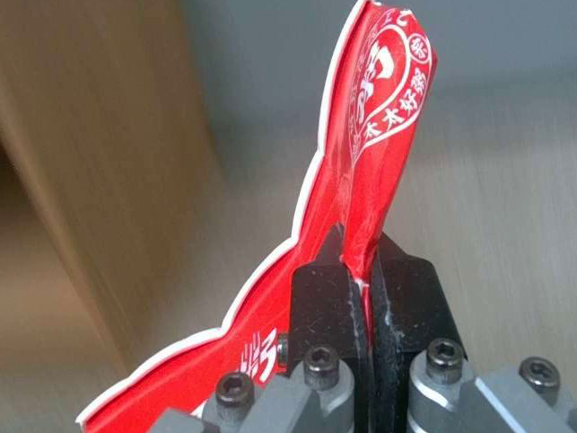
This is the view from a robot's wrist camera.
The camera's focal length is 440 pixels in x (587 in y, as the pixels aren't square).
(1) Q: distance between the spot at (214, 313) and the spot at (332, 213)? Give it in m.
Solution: 0.306
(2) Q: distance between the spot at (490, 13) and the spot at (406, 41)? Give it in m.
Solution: 0.373
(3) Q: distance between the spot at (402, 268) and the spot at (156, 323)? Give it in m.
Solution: 0.335
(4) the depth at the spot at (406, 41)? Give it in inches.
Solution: 4.9
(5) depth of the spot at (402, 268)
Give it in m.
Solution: 0.117
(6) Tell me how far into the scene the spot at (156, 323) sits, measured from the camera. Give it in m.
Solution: 0.408
